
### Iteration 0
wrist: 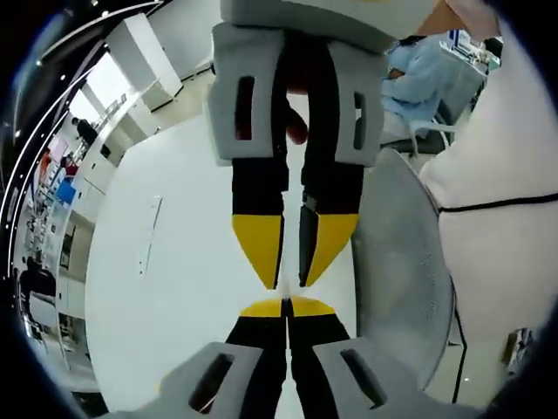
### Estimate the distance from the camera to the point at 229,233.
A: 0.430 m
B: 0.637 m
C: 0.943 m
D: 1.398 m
A: 0.430 m

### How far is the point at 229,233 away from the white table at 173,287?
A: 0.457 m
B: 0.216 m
B: 0.216 m

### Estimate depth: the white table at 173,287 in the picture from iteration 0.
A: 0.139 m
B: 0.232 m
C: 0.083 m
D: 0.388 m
D: 0.388 m


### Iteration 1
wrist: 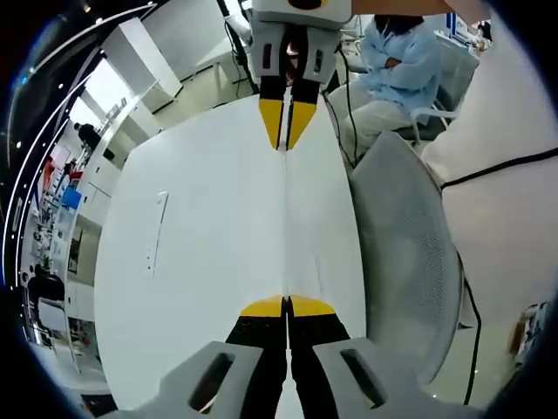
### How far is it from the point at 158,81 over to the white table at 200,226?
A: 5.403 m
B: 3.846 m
B: 3.846 m

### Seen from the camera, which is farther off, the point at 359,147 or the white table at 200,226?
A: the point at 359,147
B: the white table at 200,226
A: the point at 359,147


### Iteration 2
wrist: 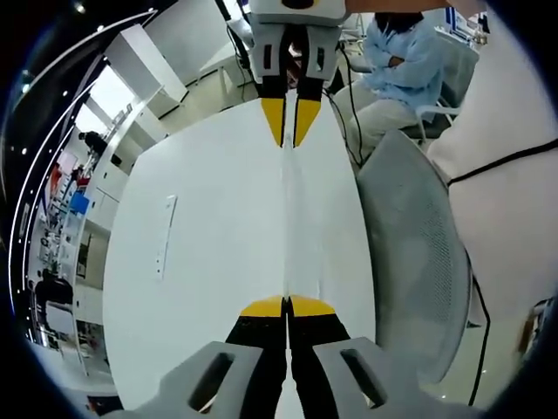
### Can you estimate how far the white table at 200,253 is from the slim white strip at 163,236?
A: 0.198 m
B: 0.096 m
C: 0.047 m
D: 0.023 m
A: 0.198 m

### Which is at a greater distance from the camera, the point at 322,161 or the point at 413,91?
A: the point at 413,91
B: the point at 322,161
A: the point at 413,91

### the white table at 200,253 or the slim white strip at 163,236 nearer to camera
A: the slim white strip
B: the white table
B: the white table

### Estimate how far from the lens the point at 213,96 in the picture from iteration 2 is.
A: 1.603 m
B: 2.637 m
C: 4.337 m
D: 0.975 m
B: 2.637 m

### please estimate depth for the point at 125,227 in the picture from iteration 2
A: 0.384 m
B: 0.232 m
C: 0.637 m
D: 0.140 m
C: 0.637 m

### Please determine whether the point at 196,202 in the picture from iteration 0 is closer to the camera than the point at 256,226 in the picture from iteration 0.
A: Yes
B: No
B: No

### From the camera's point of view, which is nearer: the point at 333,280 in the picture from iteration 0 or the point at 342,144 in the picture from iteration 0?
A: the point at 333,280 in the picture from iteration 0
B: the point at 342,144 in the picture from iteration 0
B: the point at 342,144 in the picture from iteration 0

